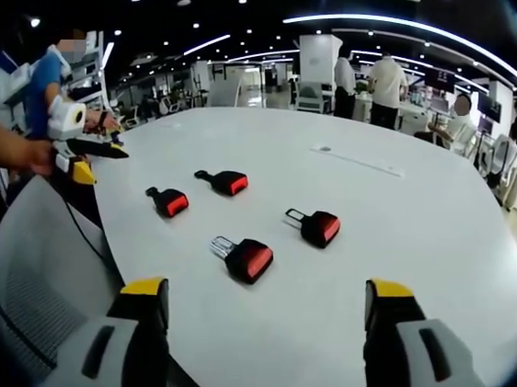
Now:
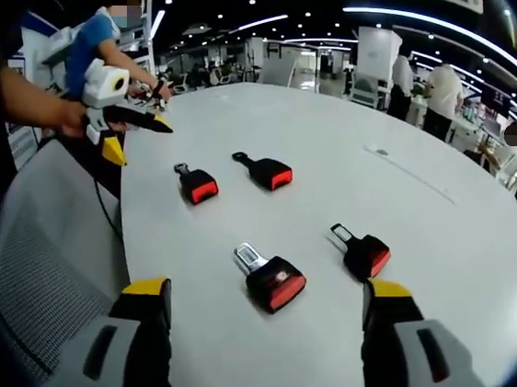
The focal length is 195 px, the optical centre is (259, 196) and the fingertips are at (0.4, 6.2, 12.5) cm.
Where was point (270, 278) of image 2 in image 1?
[243, 253]
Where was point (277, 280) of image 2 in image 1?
[248, 254]
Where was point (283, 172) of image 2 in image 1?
[240, 179]
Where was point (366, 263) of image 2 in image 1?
[318, 230]
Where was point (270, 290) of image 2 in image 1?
[246, 263]
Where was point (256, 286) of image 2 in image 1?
[233, 263]
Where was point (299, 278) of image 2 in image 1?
[267, 251]
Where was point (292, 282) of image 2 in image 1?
[262, 255]
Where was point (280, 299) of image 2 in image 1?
[254, 269]
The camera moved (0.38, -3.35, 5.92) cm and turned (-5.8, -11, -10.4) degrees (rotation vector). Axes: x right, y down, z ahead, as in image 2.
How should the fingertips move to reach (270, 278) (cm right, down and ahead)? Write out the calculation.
In image 1: (243, 253)
Lens distortion: too large to triangulate
Depth ≈ 17.5 cm
Right of the camera ≈ 1.1 cm
Down from the camera ≈ 7.9 cm
From the fingertips = (right, down, depth) − fingertips = (1.1, 7.9, 17.5) − (0.4, 6.2, 12.5) = (0.7, 1.7, 5.0) cm
Between the fingers? no
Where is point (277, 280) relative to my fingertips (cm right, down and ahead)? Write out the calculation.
In image 1: (248, 254)
Lens distortion: too large to triangulate
Depth ≈ 17.3 cm
Right of the camera ≈ 1.7 cm
Down from the camera ≈ 8.1 cm
From the fingertips = (right, down, depth) − fingertips = (1.7, 8.1, 17.3) − (0.4, 6.2, 12.5) = (1.3, 1.9, 4.8) cm
Between the fingers? no
